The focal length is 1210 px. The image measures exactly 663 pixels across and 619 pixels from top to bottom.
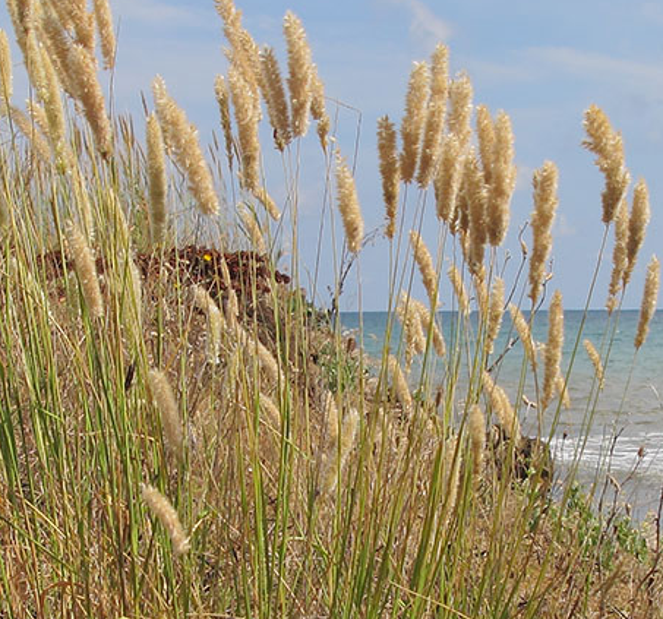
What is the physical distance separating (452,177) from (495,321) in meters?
0.31

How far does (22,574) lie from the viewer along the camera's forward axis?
217 cm

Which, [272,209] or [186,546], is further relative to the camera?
[272,209]

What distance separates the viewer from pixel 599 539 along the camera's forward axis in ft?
10.5

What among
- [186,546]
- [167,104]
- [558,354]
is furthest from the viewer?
[558,354]

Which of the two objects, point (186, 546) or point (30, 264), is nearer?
point (186, 546)

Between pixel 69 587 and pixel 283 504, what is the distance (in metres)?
0.39

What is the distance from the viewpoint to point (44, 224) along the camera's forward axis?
2544mm

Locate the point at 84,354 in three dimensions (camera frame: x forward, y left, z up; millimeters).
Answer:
(2128, 435, -81)

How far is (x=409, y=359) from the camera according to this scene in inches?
93.0

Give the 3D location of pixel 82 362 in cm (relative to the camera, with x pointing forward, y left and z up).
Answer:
(213, 44, -9)

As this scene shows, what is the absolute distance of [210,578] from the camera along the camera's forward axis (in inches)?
86.0

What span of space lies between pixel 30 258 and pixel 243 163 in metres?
0.49

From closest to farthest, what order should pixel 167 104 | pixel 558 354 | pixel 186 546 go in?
pixel 186 546, pixel 167 104, pixel 558 354

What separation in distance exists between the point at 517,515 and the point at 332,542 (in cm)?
71

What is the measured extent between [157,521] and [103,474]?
0.16 metres

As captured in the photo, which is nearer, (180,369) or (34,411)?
(34,411)

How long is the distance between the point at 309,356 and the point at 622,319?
109cm

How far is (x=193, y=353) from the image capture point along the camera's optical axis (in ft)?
9.79

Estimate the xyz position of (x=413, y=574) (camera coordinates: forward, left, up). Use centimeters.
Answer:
(224, -15, -50)

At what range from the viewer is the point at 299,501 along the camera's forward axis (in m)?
2.27

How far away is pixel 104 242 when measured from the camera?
243cm

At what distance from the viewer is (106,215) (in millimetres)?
2448
